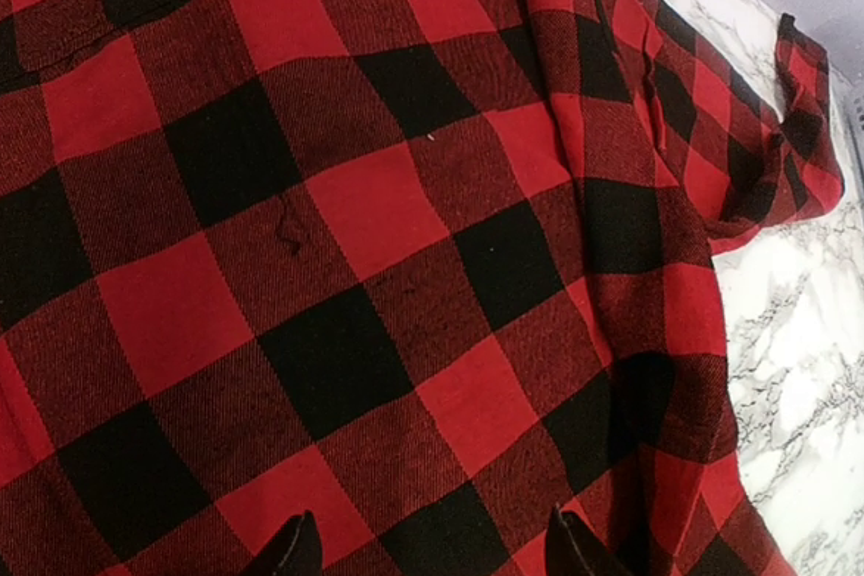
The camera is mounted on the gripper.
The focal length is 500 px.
- Were the sleeve near (721,145) exchanged with an item placed at the very middle of the picture, in which direction, left or right, would the sleeve near (721,145) be carried?
- left
- Which direction, right or left, in the camera's frame, would you tell someone to slide the sleeve near (721,145) so it sits level with the gripper side to side?
- left
